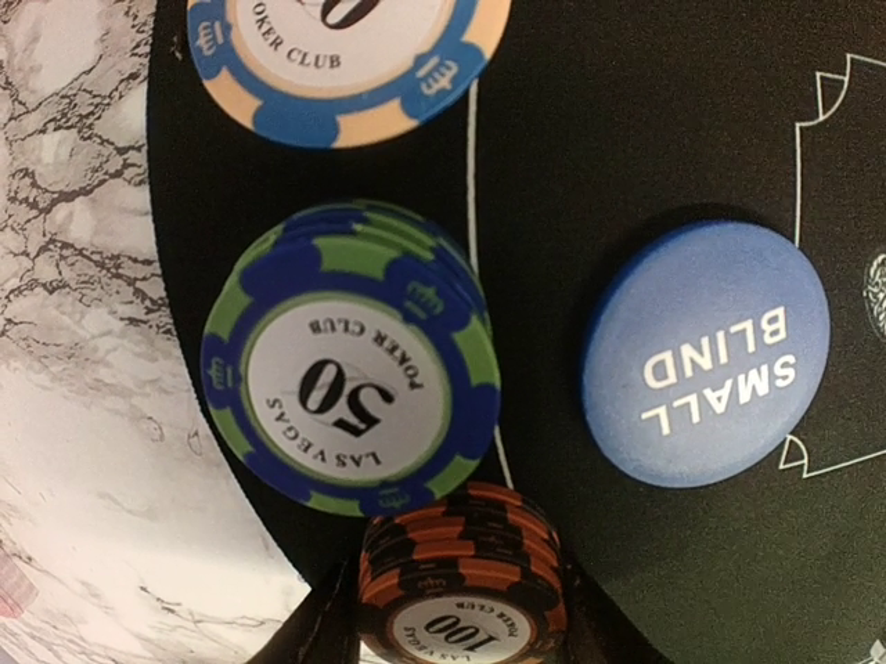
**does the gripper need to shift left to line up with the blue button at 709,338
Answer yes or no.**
No.

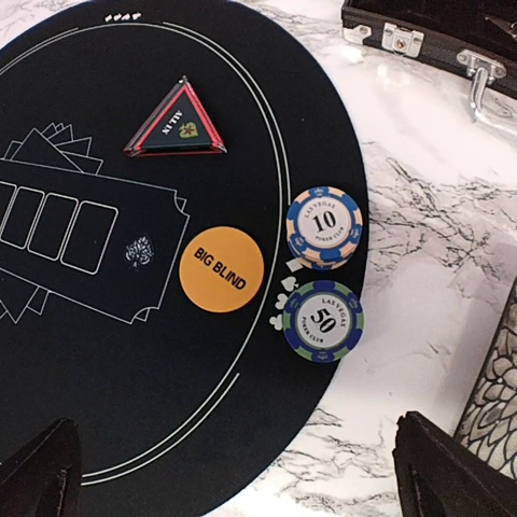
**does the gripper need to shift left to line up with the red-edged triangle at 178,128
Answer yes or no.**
Yes.

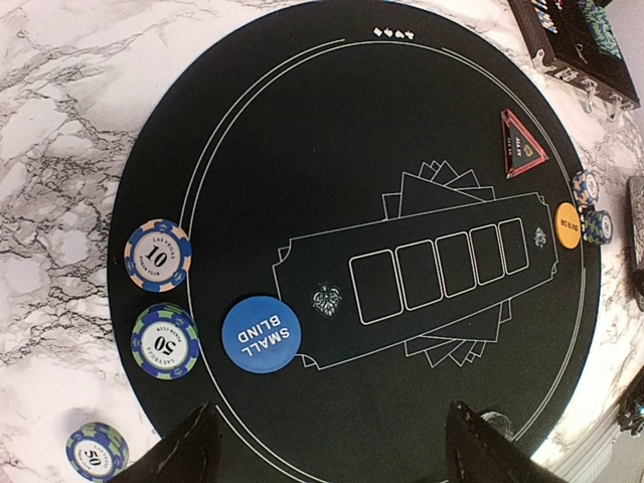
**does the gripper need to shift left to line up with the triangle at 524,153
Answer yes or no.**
No.

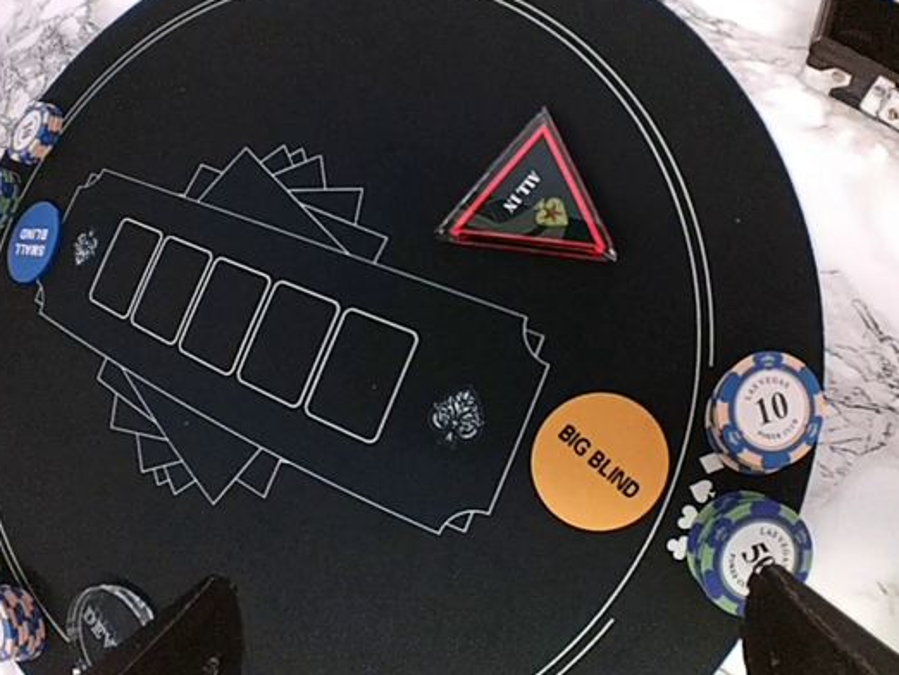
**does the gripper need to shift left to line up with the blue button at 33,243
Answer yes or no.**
Yes.

